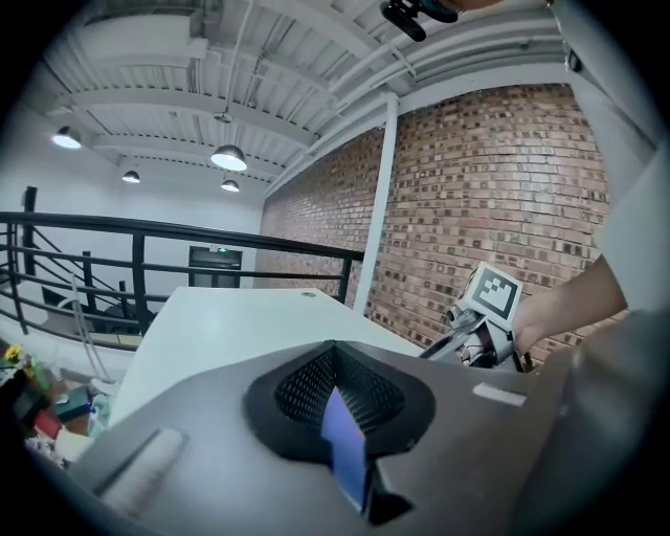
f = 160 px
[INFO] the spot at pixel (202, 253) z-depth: 15.6 feet
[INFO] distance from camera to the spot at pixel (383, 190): 3.6 feet
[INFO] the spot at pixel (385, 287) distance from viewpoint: 4.0 feet
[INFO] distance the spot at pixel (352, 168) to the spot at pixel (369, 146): 1.0 feet
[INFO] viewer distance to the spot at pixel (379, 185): 3.7 feet
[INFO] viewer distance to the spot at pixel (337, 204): 6.0 feet
